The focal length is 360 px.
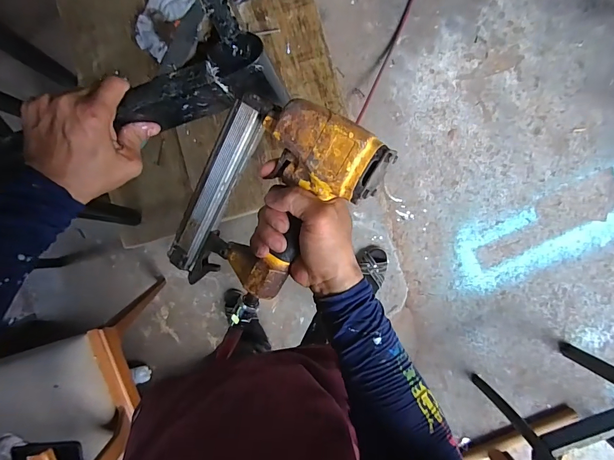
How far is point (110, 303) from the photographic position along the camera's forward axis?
132.7 cm

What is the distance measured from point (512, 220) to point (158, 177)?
1.225 metres

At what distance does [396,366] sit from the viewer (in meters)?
0.347

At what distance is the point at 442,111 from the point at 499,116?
0.682 feet

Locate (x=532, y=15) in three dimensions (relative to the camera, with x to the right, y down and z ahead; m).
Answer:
(0.795, -0.758, 1.262)

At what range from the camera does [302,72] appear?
75.8 centimetres

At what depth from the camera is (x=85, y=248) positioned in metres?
1.334

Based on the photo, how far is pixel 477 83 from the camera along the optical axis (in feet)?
4.246

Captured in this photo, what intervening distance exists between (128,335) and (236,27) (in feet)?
4.075

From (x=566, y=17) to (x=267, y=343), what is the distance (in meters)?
1.559

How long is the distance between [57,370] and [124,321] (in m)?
0.185

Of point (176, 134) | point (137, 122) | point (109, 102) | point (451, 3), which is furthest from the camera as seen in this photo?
point (451, 3)

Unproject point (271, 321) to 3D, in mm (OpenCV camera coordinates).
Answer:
(-128, 326, 1278)

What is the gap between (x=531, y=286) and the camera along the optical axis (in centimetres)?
134.9

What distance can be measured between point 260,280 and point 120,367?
795mm

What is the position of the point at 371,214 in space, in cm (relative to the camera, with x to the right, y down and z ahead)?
(22.7, -5.5, 125.8)

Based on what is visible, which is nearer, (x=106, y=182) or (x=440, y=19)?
(x=106, y=182)

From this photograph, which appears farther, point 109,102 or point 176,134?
point 176,134

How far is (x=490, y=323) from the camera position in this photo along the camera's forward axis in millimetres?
1372

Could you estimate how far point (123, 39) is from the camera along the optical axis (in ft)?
2.588

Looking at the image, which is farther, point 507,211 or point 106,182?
point 507,211

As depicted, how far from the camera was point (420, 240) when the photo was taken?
53.17 inches

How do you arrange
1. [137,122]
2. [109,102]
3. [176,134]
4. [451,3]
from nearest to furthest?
[109,102] < [137,122] < [176,134] < [451,3]
